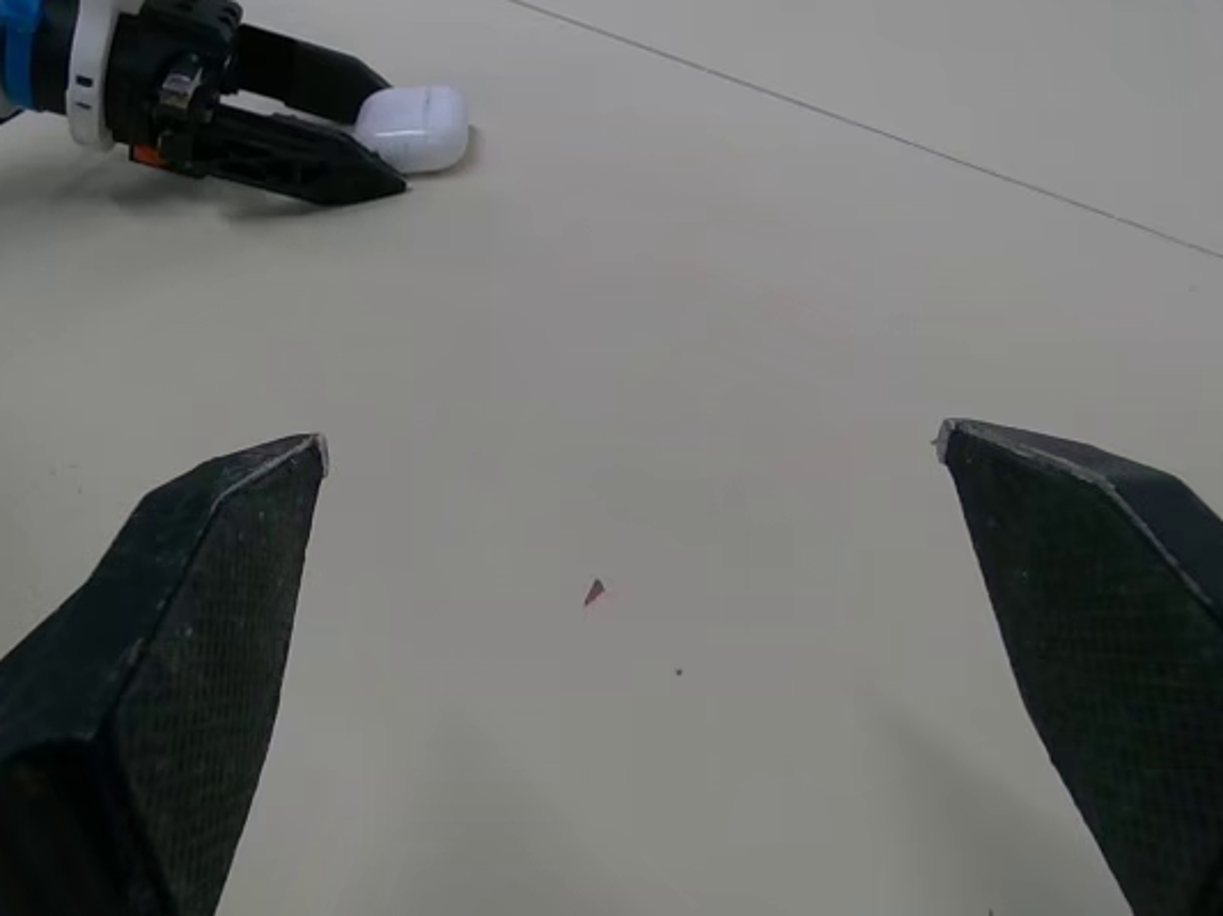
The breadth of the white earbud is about 4.4 cm.
